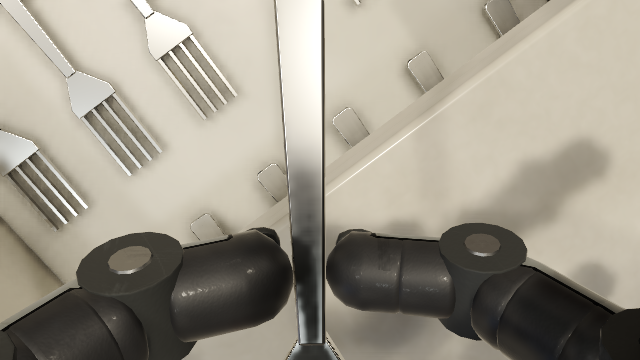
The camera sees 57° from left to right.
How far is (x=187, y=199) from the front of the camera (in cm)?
32.4

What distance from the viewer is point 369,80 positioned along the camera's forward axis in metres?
0.32

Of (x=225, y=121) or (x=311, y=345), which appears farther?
(x=225, y=121)

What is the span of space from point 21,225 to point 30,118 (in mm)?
58

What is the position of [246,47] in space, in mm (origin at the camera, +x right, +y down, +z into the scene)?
(-39, -70, 311)

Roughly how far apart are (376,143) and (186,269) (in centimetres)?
10.0

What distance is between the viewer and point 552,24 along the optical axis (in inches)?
7.36

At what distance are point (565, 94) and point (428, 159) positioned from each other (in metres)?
0.05

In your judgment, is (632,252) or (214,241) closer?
(214,241)

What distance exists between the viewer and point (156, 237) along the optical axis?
115 mm

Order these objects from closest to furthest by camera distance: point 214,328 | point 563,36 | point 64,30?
point 214,328 < point 563,36 < point 64,30

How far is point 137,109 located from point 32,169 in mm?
64

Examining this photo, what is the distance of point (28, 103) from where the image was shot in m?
0.30

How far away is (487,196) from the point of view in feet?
0.64

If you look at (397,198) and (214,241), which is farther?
(397,198)

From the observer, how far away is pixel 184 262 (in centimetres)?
10.9

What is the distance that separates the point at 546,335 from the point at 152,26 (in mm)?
259

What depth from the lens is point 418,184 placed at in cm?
19.2

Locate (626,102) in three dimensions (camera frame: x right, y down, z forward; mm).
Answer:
(102, -26, 195)

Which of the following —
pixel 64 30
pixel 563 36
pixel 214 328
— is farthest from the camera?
pixel 64 30

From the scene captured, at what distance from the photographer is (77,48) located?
30.1 cm

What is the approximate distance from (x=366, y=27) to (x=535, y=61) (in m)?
0.14

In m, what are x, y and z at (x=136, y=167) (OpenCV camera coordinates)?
(-0.099, -0.007, 0.317)
